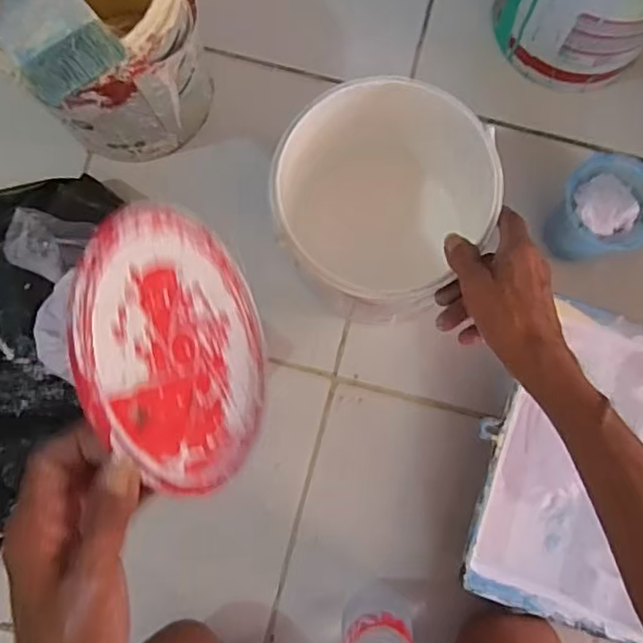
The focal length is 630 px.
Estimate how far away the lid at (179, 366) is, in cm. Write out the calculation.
Edges: (165, 205), (165, 494)
True span ≈ 18.1 cm
Apparent span = 494 - 205 = 289 px
Distance from the camera = focal length * true span / apparent span = 630 * 18.1 / 289 = 39.5 cm
